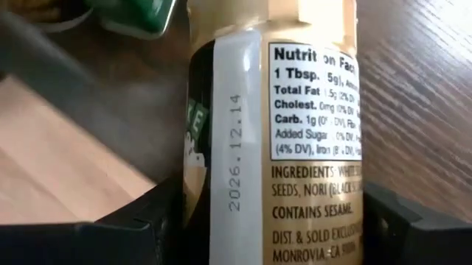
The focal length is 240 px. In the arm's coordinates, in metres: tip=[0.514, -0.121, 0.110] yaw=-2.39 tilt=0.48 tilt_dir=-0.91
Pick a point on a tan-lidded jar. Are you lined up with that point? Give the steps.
Tan-lidded jar: at (295, 148)
Spot straight below the gripper: (264, 174)
Offset right in the picture ≈ 0.001 m
Offset up in the picture ≈ 0.009 m
Picture right, in the arm's axes = (cos(yaw), sin(yaw)) = (cos(-2.39), sin(-2.39)) = (-0.731, -0.683)
Picture up, in the arm's axes = (-sin(yaw), cos(yaw)) = (0.683, -0.731)
Move = offset right · picture right + offset up · picture up = 0.001 · (-0.731, -0.683) + 0.009 · (0.683, -0.731) = (0.005, -0.007) m
Goal = tip + move = (0.514, -0.121) + (0.005, -0.007) = (0.519, -0.128) m
Distance to move = √(0.005² + (-0.007)²) = 0.009 m
Lined up (within 0.02 m)? 0.009 < 0.02, so yes
